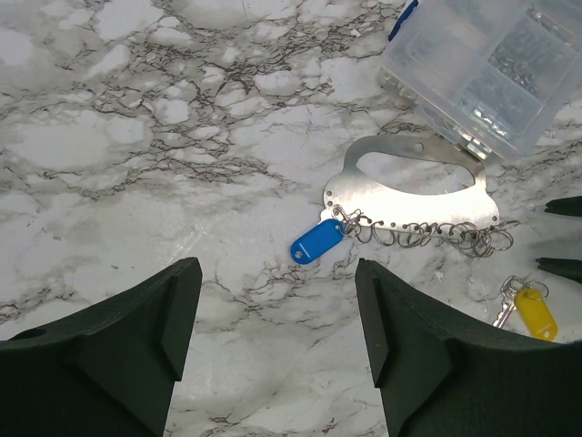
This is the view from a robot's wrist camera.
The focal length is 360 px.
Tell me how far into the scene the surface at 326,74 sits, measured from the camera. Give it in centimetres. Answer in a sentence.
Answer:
The camera depth at the surface at 326,74 is 30.8 cm.
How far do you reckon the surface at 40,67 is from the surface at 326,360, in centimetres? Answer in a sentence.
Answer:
The estimated distance from the surface at 326,360 to the surface at 40,67 is 34.5 cm.
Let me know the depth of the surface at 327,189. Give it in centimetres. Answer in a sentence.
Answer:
The surface at 327,189 is at a depth of 29.9 cm.
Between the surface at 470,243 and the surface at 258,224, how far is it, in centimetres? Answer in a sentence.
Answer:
The vector from the surface at 258,224 to the surface at 470,243 has a length of 17.9 cm.
